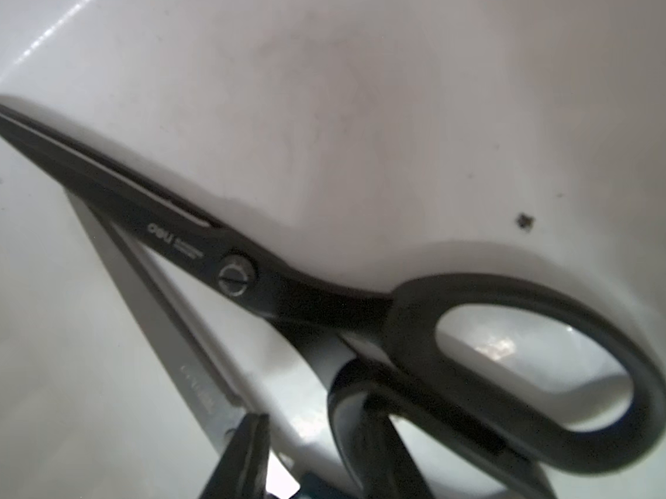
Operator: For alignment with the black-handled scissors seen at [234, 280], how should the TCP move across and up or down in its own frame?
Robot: 19 millimeters to the left; 29 millimeters up.
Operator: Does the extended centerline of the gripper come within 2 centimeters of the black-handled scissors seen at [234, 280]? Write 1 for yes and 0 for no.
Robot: 0
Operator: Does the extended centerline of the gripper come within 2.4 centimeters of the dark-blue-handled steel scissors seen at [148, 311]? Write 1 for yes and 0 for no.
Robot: 0
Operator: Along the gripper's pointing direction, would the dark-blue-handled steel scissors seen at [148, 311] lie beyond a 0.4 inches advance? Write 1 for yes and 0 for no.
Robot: 1
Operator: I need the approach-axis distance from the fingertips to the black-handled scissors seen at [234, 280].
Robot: Around 18 millimeters.
